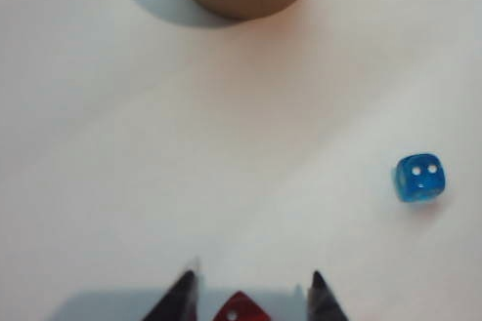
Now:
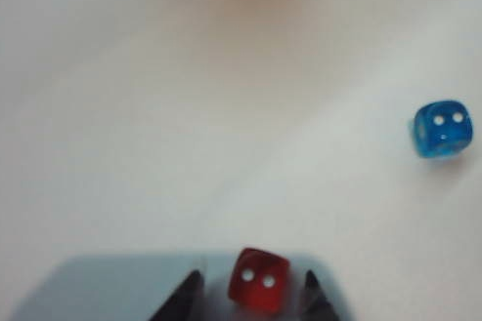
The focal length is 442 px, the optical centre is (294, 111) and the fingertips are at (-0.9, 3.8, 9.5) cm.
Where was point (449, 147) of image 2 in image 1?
[425, 194]
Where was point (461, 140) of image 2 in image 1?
[436, 188]
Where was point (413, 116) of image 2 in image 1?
[395, 165]
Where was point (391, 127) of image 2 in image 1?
[376, 174]
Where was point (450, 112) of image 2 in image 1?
[426, 164]
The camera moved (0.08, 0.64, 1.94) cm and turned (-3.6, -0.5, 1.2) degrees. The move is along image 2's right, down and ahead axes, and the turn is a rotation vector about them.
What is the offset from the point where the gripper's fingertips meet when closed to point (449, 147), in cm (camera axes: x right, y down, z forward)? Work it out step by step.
Match in image 1: (425, 194)
Lens distortion: small
With the camera's turn undone = (425, 194) rotated by (3.6, 0.5, -1.2) degrees = (429, 163)
Parallax in x = 429 - 449 = -20 px
Pixels from centre = 429 - 294 = 135 px
Depth = (focal length · move right - pixels from centre · move ahead) / parallax = (442 · 0.08 - 135 · 1.94) / (-20) = (35.36 - 261.9) / (-20) = -226.54 / (-20) = 11.3 cm
Right of the camera = (x - centre x) · depth / focal length = (449 - 294) · 11.3 / 442 = 4.0 cm
Down from the camera = (y - centre y) · depth / focal length = (147 - 111) · 11.3 / 442 = 0.9 cm
Offset = (right, down, depth) - fingertips = (4.0, 0.9, 11.3) - (-0.9, 3.8, 9.5) = (4.9, -2.9, 1.8) cm
Between the fingers? no
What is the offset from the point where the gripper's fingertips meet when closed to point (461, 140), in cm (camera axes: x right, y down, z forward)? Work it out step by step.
Match in image 1: (436, 188)
Lens distortion: small
With the camera's turn undone = (436, 188) rotated by (3.6, 0.5, -1.2) degrees = (440, 157)
Parallax in x = 440 - 461 = -21 px
Pixels from centre = 440 - 294 = 146 px
Depth = (focal length · move right - pixels from centre · move ahead) / parallax = (442 · 0.08 - 146 · 1.94) / (-21) = (35.36 - 283.24) / (-21) = -247.88 / (-21) = 11.8 cm
Right of the camera = (x - centre x) · depth / focal length = (461 - 294) · 11.8 / 442 = 4.5 cm
Down from the camera = (y - centre y) · depth / focal length = (140 - 111) · 11.8 / 442 = 0.8 cm
Offset = (right, down, depth) - fingertips = (4.5, 0.8, 11.8) - (-0.9, 3.8, 9.5) = (5.4, -3.0, 2.3) cm
Between the fingers? no
